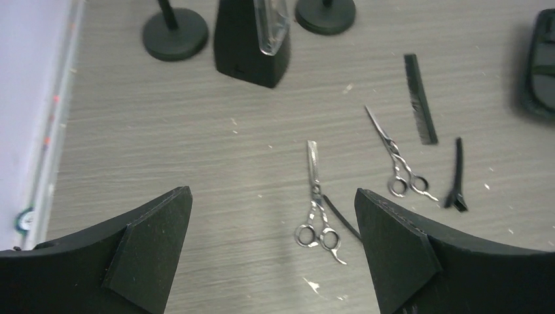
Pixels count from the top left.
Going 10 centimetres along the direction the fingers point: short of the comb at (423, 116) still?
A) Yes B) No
A
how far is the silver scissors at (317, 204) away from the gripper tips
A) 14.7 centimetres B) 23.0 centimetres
B
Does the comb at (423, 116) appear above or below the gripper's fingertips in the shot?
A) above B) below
A
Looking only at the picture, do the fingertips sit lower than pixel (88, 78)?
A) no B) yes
B
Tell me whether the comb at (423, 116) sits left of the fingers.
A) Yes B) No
B
